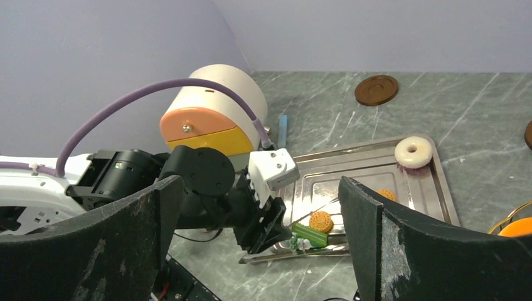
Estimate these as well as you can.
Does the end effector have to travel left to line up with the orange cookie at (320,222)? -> No.
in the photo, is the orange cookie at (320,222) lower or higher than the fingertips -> Lower.
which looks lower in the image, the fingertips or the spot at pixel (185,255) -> The spot at pixel (185,255).
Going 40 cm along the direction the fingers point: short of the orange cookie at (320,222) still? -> No.
